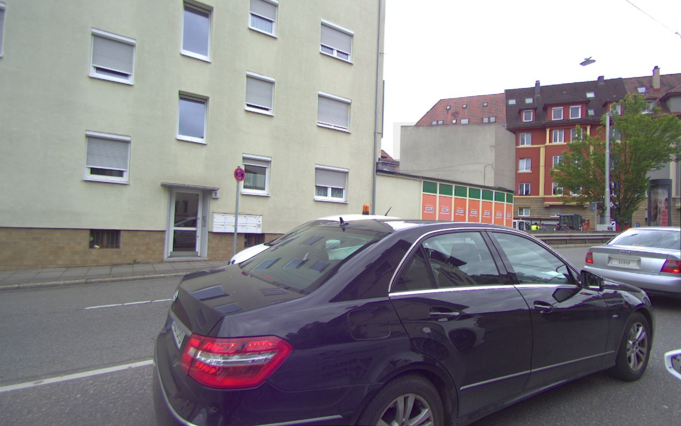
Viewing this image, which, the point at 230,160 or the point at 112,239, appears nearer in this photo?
the point at 112,239

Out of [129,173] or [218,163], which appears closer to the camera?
[129,173]

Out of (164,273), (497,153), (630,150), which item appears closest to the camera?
(164,273)

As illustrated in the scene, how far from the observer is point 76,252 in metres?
9.98

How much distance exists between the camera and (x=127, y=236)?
10.7 meters

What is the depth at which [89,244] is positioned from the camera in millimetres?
10235

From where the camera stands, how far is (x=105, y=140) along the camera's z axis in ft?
34.2

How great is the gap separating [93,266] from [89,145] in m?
3.43

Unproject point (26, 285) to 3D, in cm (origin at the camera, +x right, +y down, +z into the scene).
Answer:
(-692, 147, 763)

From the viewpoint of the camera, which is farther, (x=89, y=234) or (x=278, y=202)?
(x=278, y=202)

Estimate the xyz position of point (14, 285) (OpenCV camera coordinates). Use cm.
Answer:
(-714, 145, 757)

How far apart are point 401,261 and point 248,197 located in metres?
9.94

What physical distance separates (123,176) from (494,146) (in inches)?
1888

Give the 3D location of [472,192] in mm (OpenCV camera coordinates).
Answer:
(7225, -1245, 19505)

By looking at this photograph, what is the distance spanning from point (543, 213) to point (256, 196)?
44.9 metres

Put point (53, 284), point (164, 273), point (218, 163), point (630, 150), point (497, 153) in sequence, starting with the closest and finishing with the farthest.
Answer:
point (53, 284)
point (164, 273)
point (218, 163)
point (630, 150)
point (497, 153)

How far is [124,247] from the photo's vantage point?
1059cm

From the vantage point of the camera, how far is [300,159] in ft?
45.1

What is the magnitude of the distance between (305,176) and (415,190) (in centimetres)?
611

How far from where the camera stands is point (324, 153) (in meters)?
14.3

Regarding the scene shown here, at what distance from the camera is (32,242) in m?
9.47

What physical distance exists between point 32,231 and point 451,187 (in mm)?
16969

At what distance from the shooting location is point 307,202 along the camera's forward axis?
1395cm
